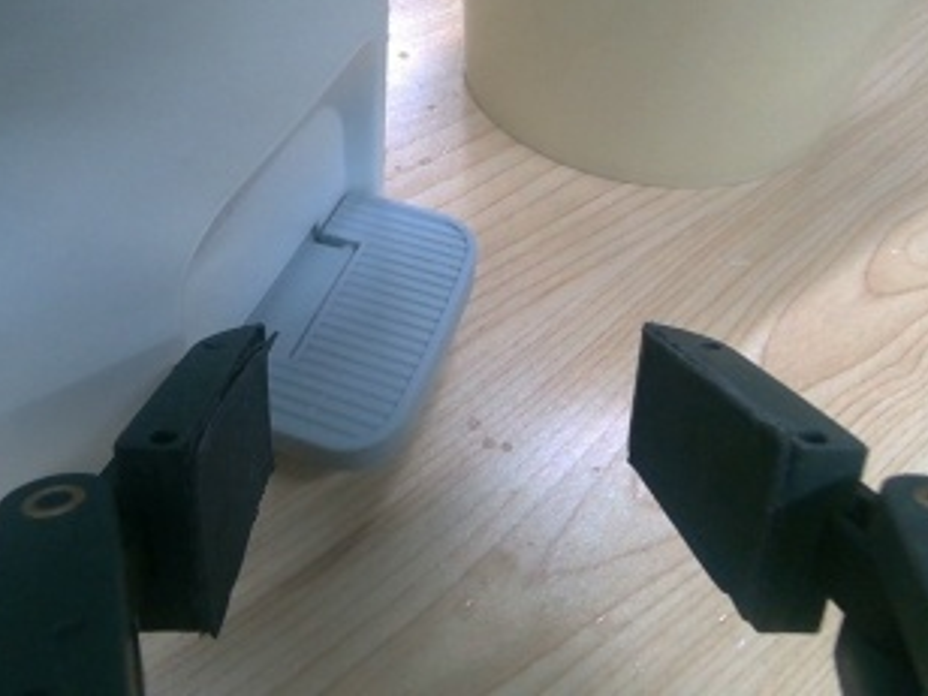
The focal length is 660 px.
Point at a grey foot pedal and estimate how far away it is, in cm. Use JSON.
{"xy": [357, 311], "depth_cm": 16.4}
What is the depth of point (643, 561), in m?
0.15
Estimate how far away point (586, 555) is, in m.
0.15
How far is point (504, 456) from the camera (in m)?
0.16
